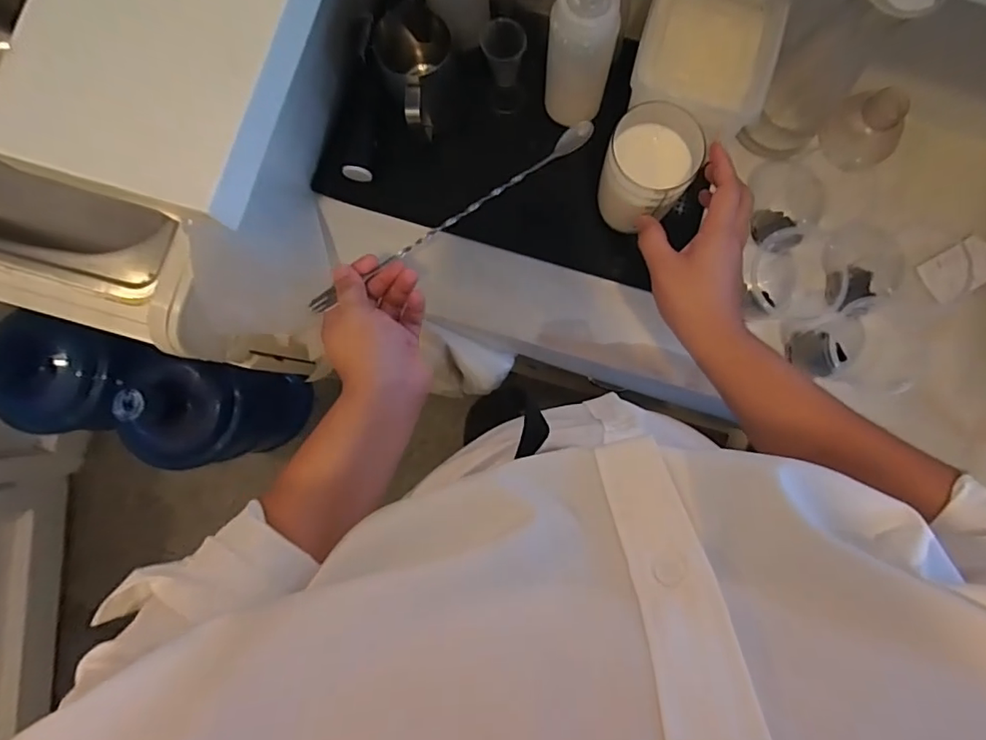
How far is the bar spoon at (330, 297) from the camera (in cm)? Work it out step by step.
Edge pixels: (312, 311), (593, 126)
Actual span across the view: about 32.0 cm
Span in the image = sqrt((593 - 312)^2 + (311 - 126)^2) = 336 px
Focal length: about 540 px
Distance from the camera = focal length * actual span / span in the image = 540 * 32.0 / 336 = 51.4 cm
